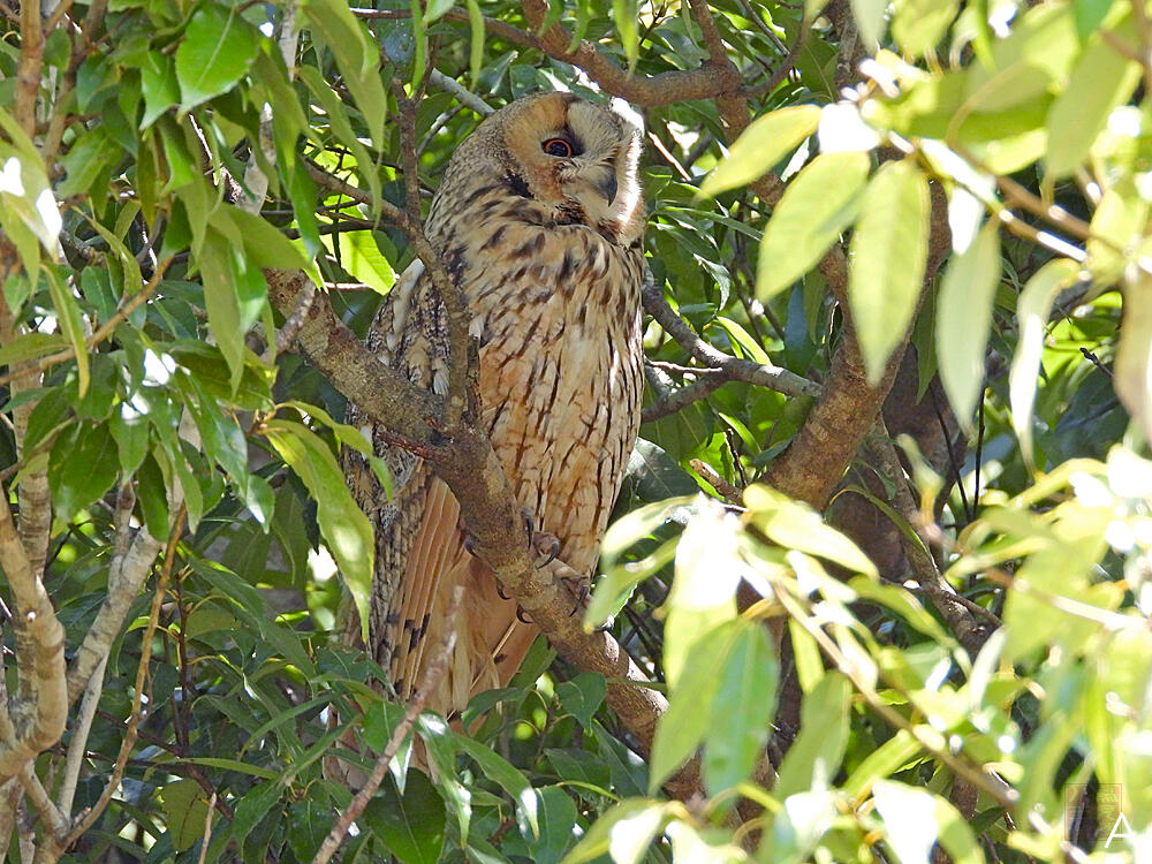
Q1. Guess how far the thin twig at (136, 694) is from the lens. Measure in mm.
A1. approx. 950mm

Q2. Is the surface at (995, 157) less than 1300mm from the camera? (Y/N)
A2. Y

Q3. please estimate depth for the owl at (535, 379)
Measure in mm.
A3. approx. 1264mm

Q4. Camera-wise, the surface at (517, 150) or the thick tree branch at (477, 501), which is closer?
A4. the thick tree branch at (477, 501)

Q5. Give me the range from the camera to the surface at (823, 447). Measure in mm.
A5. approx. 1164mm

